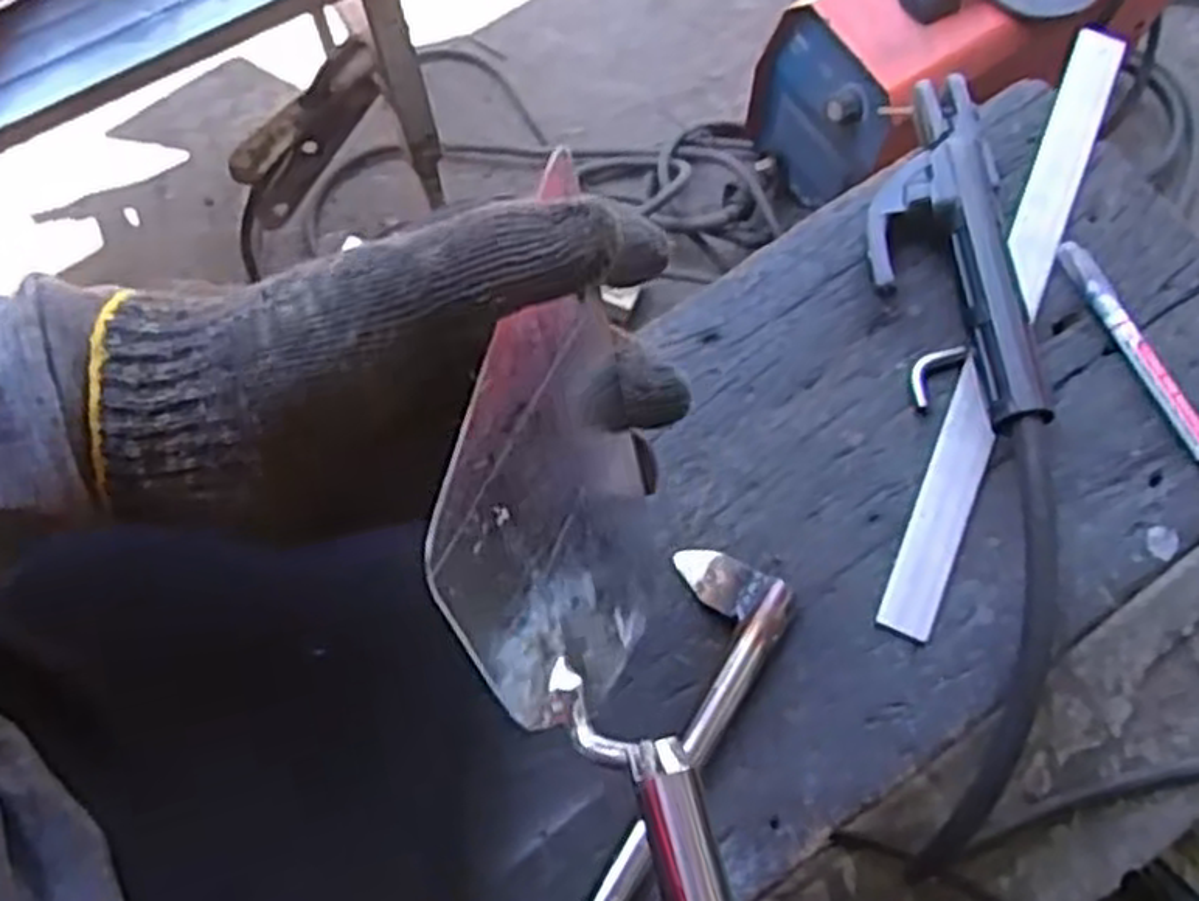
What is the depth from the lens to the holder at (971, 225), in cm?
52.3
